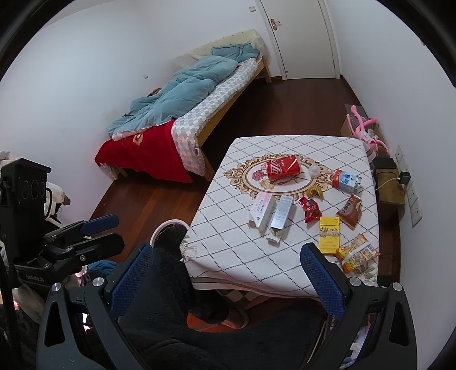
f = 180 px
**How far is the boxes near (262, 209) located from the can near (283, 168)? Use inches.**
6

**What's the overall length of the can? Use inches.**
4

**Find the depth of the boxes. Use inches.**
18

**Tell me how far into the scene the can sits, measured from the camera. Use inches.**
20

